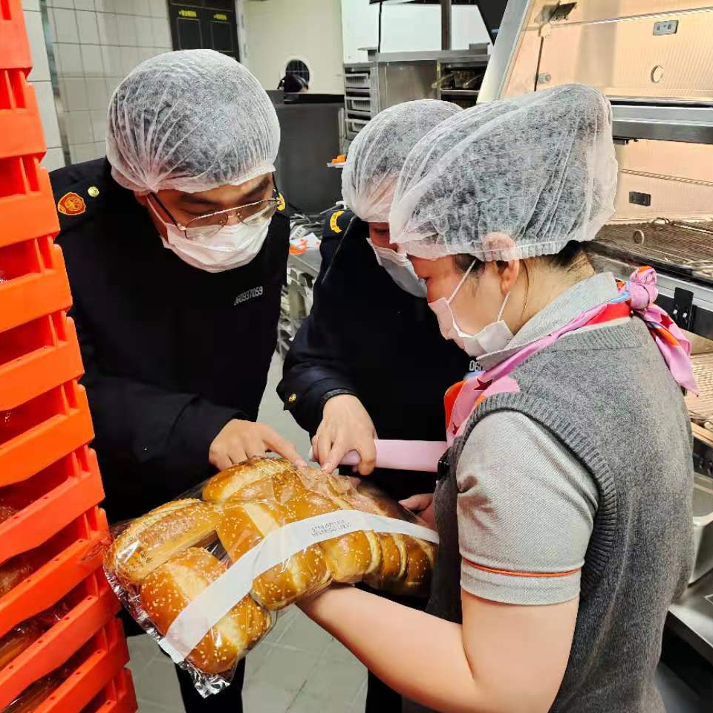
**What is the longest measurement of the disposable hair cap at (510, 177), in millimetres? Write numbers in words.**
Two hundred thirty-six millimetres

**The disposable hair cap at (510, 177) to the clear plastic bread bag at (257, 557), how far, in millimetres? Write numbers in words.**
Four hundred fifty-five millimetres

